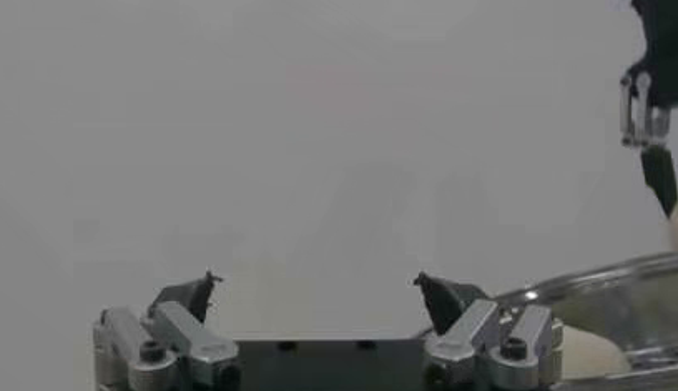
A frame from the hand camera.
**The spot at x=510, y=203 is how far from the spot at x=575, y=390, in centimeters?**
42.9 cm.

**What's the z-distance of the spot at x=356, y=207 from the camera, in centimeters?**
59.7 cm.

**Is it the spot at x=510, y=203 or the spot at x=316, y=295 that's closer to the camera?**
The spot at x=316, y=295.

